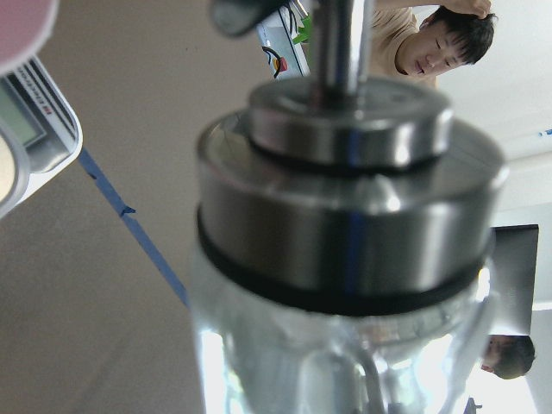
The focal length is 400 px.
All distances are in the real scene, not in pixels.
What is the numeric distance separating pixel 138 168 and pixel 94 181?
0.140ft

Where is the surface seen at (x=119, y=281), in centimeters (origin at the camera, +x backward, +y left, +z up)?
(-24.3, 9.6, -4.6)

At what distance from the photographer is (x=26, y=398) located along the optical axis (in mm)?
178

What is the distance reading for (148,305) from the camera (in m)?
0.261

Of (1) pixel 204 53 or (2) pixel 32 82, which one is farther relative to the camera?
(1) pixel 204 53

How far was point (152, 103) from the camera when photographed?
0.310 metres

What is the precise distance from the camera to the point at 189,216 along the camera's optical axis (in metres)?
0.324

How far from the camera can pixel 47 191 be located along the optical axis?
21.1cm

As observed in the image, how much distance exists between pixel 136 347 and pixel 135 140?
5.50 inches

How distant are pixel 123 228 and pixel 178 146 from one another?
0.330 ft

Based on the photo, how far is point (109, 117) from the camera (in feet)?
0.866

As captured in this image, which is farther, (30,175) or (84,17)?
(84,17)

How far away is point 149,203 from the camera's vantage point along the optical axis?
0.283 metres

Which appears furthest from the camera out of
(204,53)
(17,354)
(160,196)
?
(204,53)

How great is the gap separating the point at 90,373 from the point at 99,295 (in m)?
0.041

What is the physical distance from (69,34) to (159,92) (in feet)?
0.274

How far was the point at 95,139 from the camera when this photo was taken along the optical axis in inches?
9.81

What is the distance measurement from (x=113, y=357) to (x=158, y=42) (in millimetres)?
249

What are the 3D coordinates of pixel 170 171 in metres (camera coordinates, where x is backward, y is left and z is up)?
(-0.313, 0.084, 0.027)

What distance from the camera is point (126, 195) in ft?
0.866

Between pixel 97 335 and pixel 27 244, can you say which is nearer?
pixel 27 244

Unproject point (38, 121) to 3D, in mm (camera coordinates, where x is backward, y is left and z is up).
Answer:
(-191, 115, 41)

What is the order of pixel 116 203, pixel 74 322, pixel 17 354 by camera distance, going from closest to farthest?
pixel 17 354, pixel 74 322, pixel 116 203
